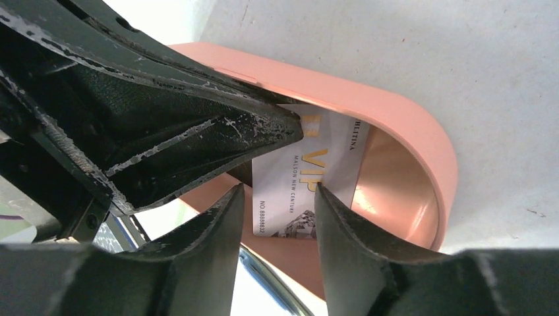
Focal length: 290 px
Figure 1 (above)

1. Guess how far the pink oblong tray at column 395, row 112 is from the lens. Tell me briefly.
It's 100 mm away.
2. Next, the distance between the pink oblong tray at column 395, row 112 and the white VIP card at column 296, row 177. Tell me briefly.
Around 63 mm, point to point.
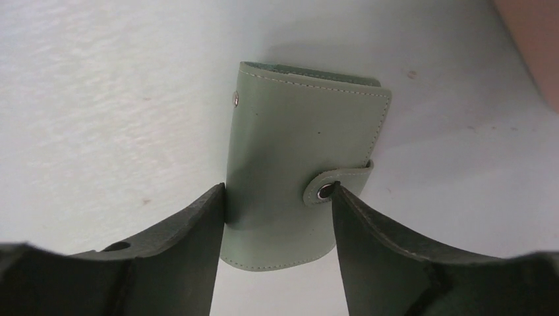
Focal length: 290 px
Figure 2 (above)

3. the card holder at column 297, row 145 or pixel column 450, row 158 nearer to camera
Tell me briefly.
Pretty sure it's the card holder at column 297, row 145.
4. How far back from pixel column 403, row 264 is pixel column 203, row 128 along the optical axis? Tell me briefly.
Roughly 83 mm farther from the camera.
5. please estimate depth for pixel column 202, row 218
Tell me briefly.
Pixel column 202, row 218 sits about 99 mm away.
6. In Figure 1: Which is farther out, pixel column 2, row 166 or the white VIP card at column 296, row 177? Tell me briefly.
the white VIP card at column 296, row 177
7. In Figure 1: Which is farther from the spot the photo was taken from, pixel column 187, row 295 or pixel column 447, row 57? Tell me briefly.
Pixel column 447, row 57 is farther.
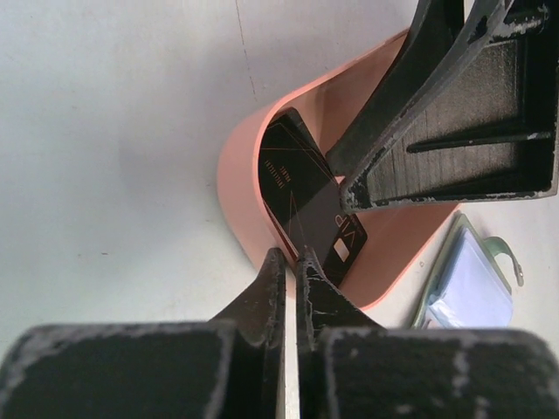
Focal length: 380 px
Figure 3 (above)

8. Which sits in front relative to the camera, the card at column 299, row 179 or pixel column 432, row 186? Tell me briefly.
Pixel column 432, row 186, by the look of it.
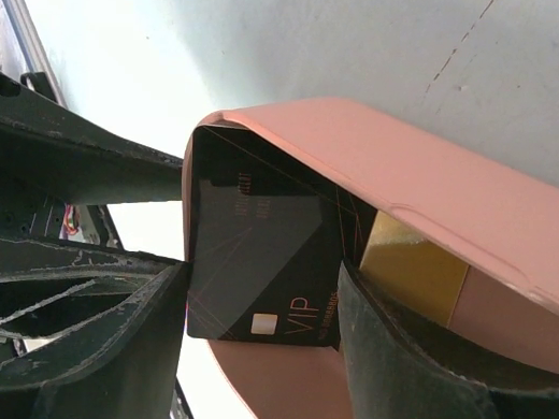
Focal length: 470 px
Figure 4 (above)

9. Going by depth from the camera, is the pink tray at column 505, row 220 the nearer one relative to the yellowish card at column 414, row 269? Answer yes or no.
yes
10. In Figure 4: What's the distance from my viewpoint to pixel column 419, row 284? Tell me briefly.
120 mm or so.
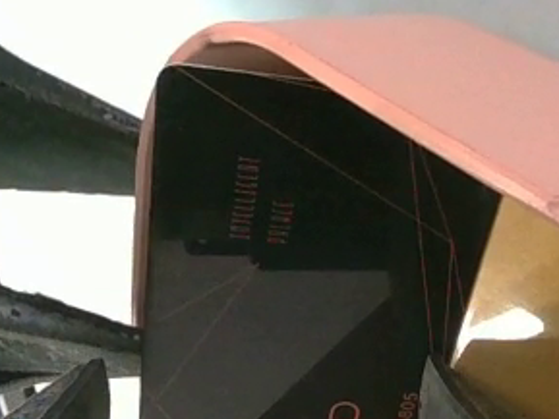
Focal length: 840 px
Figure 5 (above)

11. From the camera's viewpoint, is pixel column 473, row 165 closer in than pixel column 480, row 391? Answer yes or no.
yes
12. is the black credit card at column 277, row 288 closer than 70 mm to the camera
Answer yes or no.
no
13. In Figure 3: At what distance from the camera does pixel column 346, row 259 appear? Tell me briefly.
Around 203 mm.
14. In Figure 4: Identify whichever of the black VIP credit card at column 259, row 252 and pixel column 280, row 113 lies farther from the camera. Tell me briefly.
The black VIP credit card at column 259, row 252.
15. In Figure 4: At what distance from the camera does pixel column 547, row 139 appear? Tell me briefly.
It's roughly 98 mm from the lens.
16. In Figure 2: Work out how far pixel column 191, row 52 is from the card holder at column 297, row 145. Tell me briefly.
Just about 64 mm.
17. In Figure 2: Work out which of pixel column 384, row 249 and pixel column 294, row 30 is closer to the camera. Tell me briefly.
Pixel column 384, row 249, I think.
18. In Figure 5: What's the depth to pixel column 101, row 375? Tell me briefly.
Its depth is about 137 mm.
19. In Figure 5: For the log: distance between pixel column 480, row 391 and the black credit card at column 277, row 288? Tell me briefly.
About 36 mm, straight-line.
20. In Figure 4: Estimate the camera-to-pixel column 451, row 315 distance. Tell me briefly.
It's roughly 118 mm from the lens.
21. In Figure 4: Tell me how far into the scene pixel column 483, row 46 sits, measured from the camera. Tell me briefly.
The depth is 104 mm.
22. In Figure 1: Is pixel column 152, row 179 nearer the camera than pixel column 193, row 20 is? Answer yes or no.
yes
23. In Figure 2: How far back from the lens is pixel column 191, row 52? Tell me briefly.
Its depth is about 128 mm.
